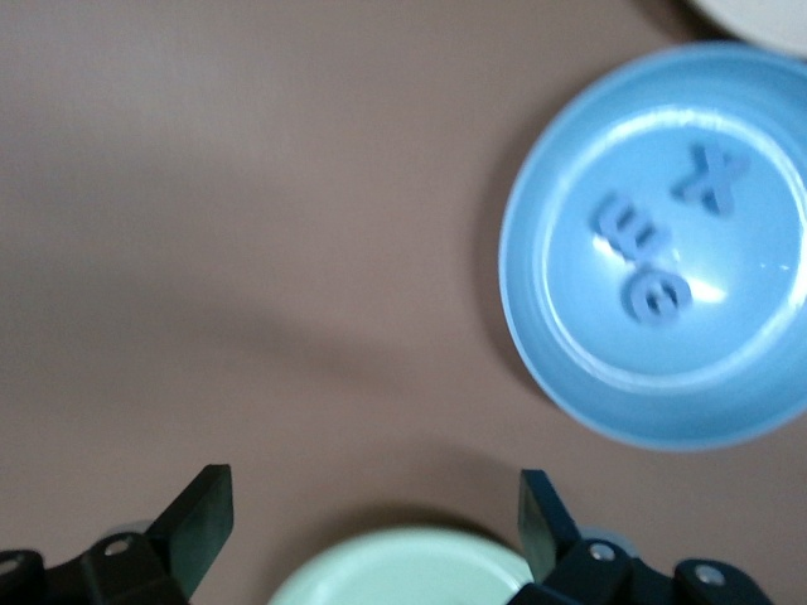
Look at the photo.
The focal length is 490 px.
how far is the blue plate @ (653, 251) in front of gripper along the direction its pointing
In cm, please.
10.4 centimeters
Should the jaws be shifted right to match up with the blue plate @ (653, 251)? Yes or no?
yes
Should the arm shift up or down, in the image from its camera, to be aimed at the blue plate @ (653, 251)?
up
